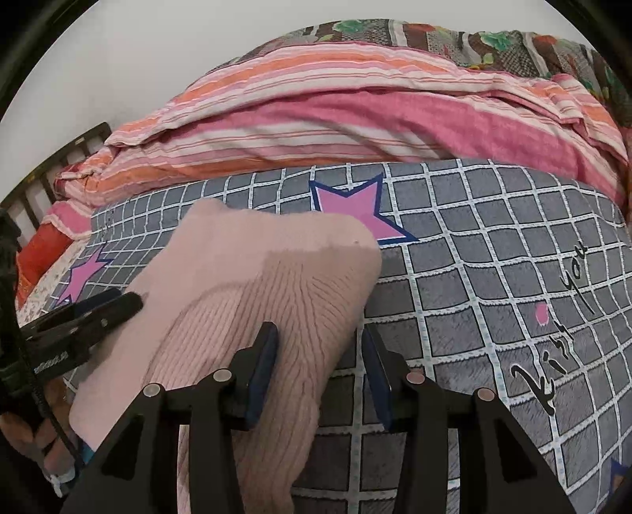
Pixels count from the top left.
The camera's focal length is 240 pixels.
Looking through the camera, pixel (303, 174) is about 277 mm away.
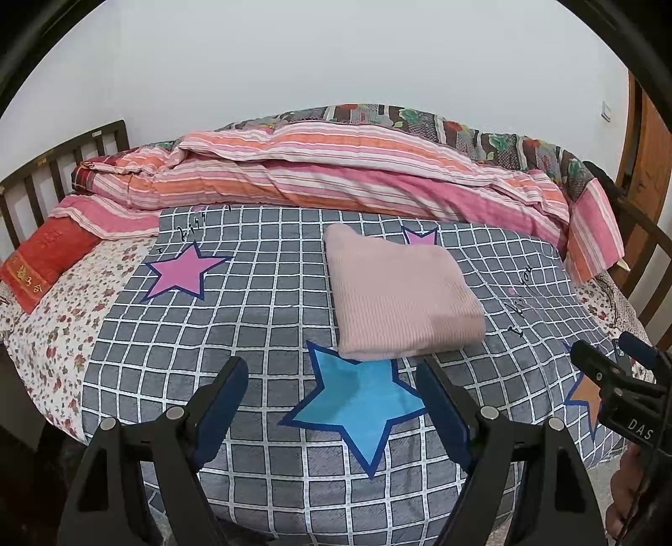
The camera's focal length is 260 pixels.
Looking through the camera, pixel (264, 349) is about 305 mm away.
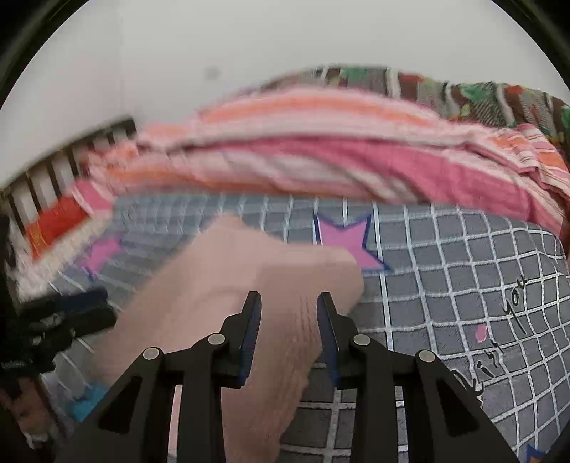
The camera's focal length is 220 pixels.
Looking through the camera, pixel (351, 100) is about 308 mm away.
